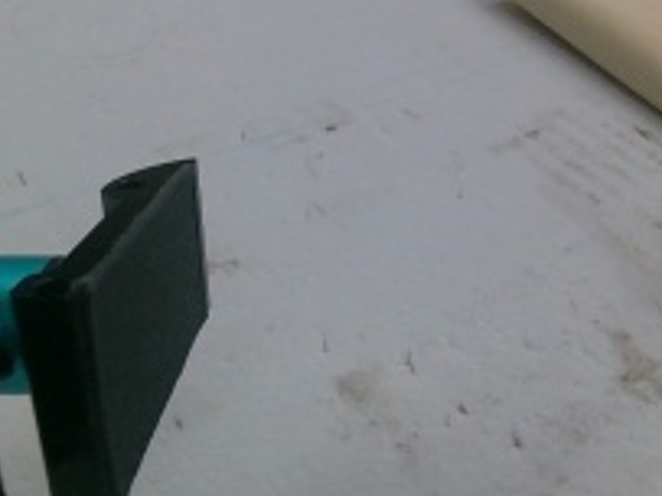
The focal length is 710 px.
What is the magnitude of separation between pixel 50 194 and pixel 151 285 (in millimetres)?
123

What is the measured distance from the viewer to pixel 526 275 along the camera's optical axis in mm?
202

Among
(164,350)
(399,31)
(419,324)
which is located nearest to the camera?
(164,350)

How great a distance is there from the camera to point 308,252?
196 mm

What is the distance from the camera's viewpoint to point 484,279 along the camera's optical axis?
0.650ft

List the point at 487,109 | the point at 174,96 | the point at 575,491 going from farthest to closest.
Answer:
the point at 487,109 → the point at 174,96 → the point at 575,491

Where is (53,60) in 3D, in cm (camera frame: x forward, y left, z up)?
(24.2, 9.4, 6.4)

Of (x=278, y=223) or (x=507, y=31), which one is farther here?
(x=507, y=31)

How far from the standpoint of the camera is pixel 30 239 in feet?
0.61

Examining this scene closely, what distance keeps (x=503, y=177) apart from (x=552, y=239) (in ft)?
0.10

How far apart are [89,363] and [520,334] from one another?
134 mm

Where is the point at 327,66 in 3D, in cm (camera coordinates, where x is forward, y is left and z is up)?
(26.5, 0.1, 6.9)

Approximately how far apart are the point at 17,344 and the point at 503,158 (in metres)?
0.19

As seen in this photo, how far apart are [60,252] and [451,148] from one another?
0.13 meters

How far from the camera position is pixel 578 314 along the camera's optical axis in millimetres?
194

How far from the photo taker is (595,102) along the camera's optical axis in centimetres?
27.3

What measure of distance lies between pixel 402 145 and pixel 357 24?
83mm

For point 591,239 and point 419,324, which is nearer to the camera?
point 419,324

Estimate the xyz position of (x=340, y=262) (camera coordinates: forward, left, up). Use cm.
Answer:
(19.5, -0.3, -0.4)

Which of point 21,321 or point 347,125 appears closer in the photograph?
point 21,321

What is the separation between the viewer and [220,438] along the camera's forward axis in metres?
0.15

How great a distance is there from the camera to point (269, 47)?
0.27 m

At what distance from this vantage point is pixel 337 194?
215mm
